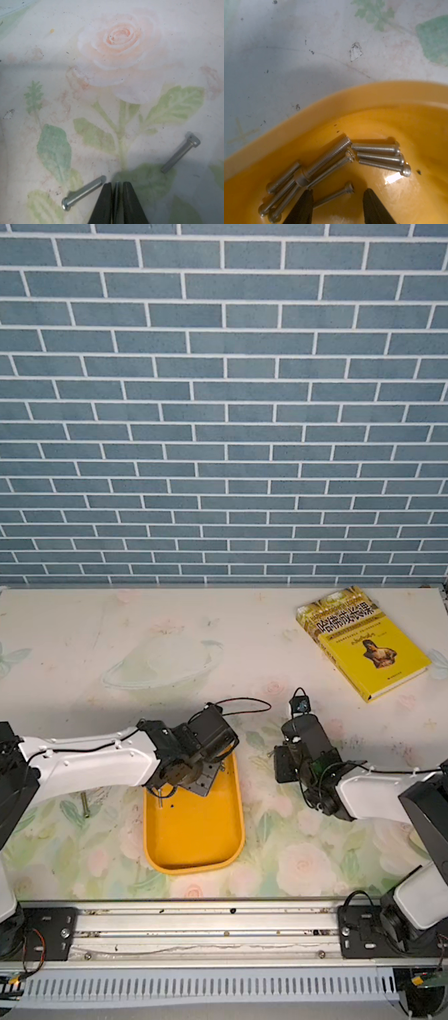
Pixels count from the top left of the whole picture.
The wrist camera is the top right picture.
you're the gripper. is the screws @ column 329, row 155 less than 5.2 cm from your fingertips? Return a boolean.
true
